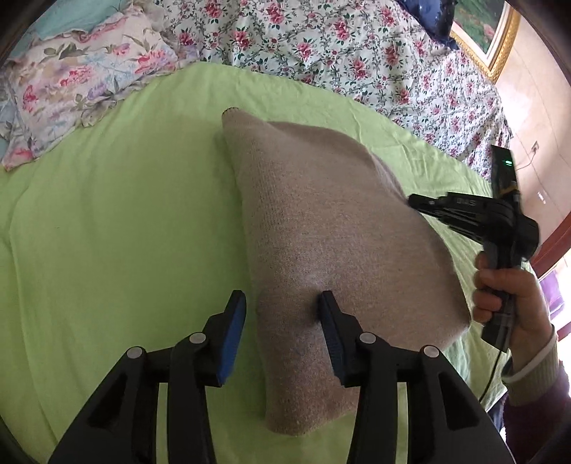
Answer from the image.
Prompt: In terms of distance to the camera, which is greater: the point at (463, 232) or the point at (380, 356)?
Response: My answer is the point at (463, 232).

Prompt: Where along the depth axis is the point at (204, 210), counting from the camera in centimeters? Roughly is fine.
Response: 20 cm, roughly.

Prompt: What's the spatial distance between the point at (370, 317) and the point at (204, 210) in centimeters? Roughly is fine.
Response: They're about 16 cm apart.

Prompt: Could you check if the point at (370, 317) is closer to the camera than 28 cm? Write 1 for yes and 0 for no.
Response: 1

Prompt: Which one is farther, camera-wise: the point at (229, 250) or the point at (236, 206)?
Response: Farther: the point at (236, 206)

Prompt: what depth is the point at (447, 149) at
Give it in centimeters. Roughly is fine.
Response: It's about 56 cm away.

